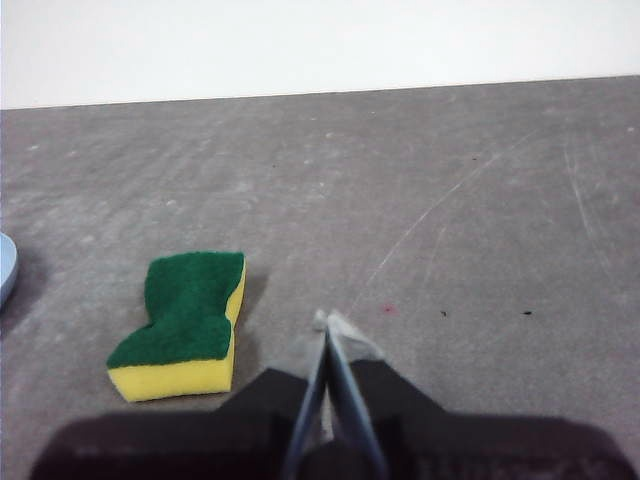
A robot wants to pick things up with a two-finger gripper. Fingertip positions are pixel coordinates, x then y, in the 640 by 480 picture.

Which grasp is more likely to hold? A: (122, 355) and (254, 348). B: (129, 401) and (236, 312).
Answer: A

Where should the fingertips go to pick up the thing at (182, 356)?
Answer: [[101, 399], [256, 352]]

